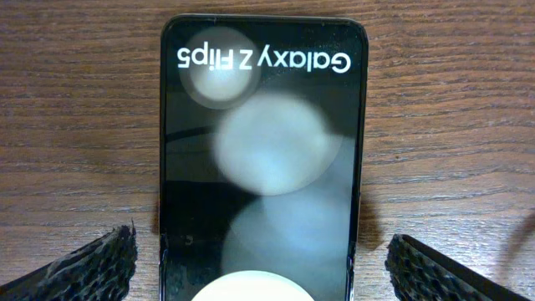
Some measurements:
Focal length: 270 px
fingers to the phone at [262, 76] forward along the gripper's axis	2.9 centimeters
the phone offset left or right of the fingertips	left by 0.1 centimeters
